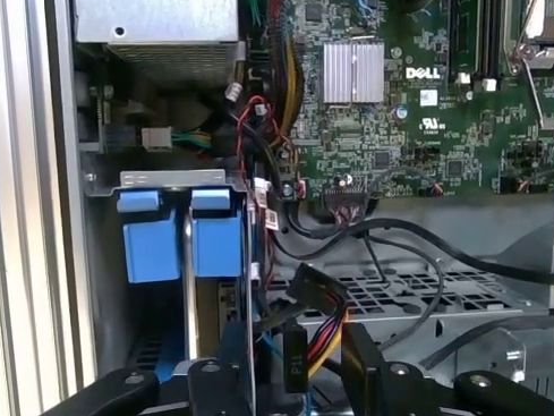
Q1. How far from the camera would you say point <444, 368> is?
(A) 154 mm
(B) 274 mm
A1. (B) 274 mm

Q2. depth check: point <440, 353> beyond point <97, 239>?
(A) No
(B) Yes
A2. (B) Yes

Q3. Is the gap between the camera and point <171, 219> smaller than 400 mm?
(A) No
(B) Yes
A3. (B) Yes

Q4. How much extra distance from the camera does point <96, 270> have compared with point <107, 390>?
(A) 158 mm
(B) 238 mm
(C) 105 mm
A4. (C) 105 mm

Q5. Find the real distance, not the image one, between point <107, 390> and point <444, 368>.
(A) 885 mm
(B) 232 mm
(C) 1728 mm
(D) 453 mm
A5. (B) 232 mm

Q6. What's the camera depth reading for point <553, 82>?
(A) 647 mm
(B) 97 mm
(C) 183 mm
(D) 344 mm
A6. (D) 344 mm

Q7. How distant is point <97, 239> from point <96, 270>?
(A) 16 mm
(B) 30 mm
A7. (A) 16 mm

